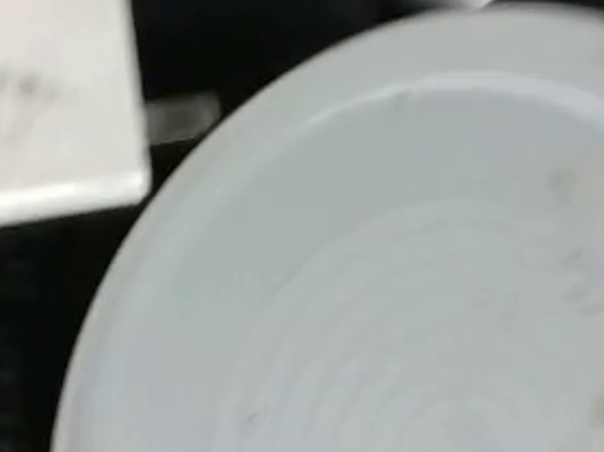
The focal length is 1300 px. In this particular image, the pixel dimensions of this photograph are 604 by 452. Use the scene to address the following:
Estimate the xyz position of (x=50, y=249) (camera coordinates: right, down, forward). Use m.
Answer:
(-0.052, 0.005, 0.267)

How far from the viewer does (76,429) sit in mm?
259

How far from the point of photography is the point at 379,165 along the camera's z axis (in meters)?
0.290

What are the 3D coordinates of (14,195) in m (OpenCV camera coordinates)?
(-0.054, -0.006, 0.242)

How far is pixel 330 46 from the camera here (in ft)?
0.947

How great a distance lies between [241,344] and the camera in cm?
28.0

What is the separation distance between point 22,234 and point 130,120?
0.037m

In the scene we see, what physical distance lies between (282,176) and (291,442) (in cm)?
5.8

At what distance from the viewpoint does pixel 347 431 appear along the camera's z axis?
0.949 feet

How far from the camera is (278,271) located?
283 millimetres

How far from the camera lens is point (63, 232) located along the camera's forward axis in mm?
268

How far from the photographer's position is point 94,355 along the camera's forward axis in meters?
0.261

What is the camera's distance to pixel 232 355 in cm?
27.9

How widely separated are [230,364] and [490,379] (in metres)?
0.062

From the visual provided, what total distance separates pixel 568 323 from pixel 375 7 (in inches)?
3.36

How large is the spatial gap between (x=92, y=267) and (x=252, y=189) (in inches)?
1.51

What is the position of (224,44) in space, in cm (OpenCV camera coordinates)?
(-1.7, -3.9, 28.1)

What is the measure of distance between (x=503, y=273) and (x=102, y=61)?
10.8 centimetres
